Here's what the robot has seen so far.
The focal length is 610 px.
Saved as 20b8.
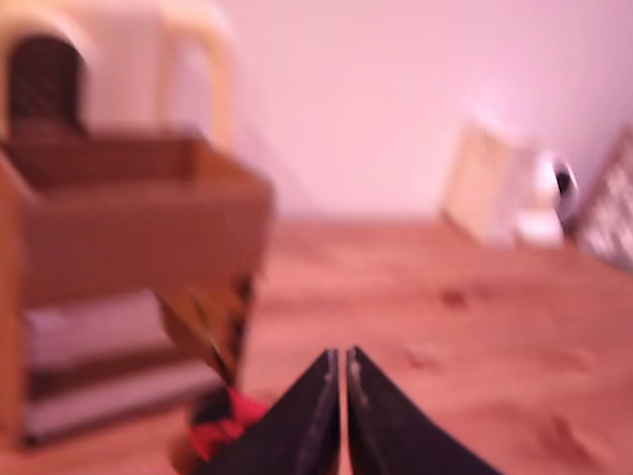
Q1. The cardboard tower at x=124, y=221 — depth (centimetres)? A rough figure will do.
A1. 34 cm or so.

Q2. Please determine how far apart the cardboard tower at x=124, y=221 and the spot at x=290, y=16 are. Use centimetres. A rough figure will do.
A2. Approximately 41 cm.

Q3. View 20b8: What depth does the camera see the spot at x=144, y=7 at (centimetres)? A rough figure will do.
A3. I'd say 49 cm.

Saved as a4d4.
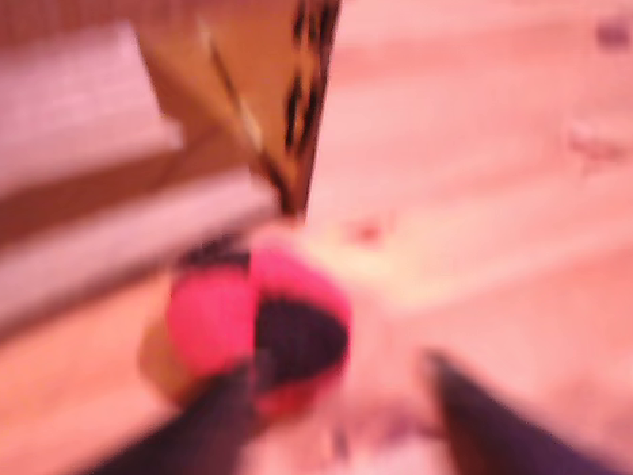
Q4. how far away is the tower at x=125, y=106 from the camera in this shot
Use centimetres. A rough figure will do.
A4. The depth is 23 cm.

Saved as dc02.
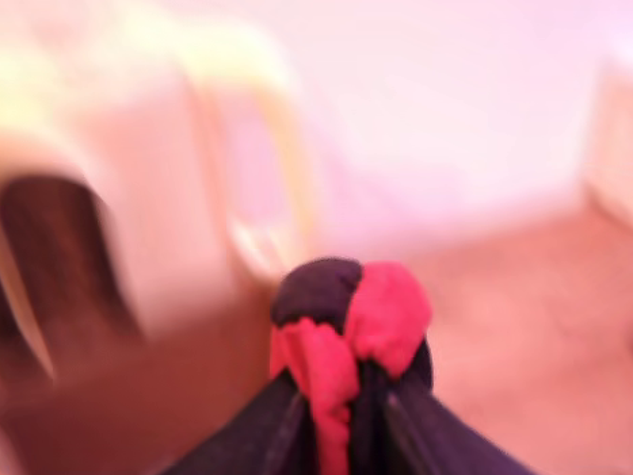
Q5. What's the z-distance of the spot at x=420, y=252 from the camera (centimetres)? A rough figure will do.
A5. About 56 cm.

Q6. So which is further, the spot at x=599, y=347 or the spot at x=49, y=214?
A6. The spot at x=599, y=347, it's more distant.

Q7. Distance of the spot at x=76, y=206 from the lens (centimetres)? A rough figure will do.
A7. That's 39 cm.

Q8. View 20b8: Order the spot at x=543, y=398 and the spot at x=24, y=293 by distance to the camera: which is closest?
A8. I'd say the spot at x=24, y=293.

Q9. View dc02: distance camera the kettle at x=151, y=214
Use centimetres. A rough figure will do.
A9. It's 39 cm away.

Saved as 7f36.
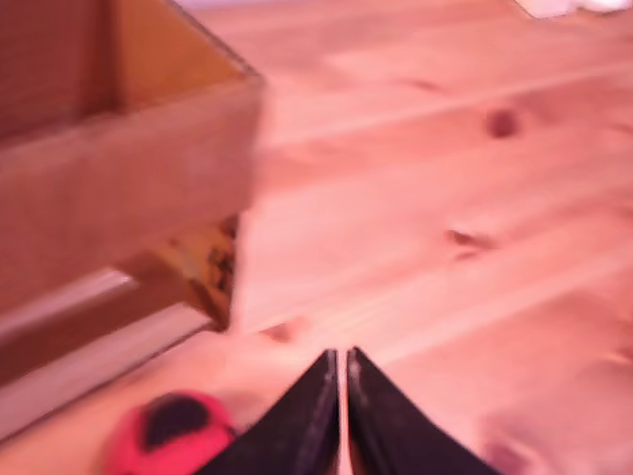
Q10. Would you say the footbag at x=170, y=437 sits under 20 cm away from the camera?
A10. no

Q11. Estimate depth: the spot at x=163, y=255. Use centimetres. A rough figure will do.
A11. That's 32 cm.

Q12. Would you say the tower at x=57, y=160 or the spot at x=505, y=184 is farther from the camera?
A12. The spot at x=505, y=184 is the farther one.

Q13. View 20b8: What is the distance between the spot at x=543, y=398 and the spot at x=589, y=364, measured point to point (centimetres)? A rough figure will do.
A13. I get 9 cm.

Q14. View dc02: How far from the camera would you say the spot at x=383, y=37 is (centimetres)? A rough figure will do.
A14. Close to 47 cm.

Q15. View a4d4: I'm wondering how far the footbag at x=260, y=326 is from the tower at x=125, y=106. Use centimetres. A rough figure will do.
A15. Roughly 11 cm.

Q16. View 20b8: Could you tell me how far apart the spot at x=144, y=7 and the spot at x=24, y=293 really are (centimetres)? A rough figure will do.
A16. They're about 27 cm apart.

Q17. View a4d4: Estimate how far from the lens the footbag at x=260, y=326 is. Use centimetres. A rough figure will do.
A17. 17 cm.

